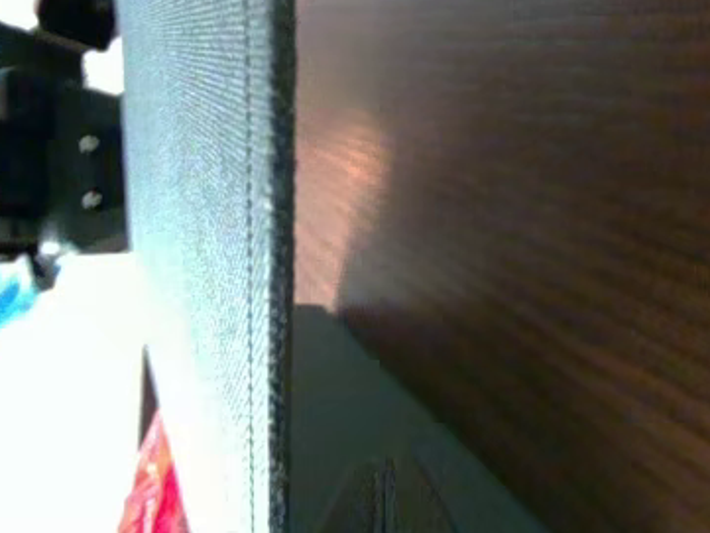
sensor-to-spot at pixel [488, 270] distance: 19 cm
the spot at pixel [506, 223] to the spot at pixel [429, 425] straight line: 7 cm
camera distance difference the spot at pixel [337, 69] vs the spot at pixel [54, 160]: 4 cm
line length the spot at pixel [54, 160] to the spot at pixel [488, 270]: 17 cm
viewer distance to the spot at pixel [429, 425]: 21 cm
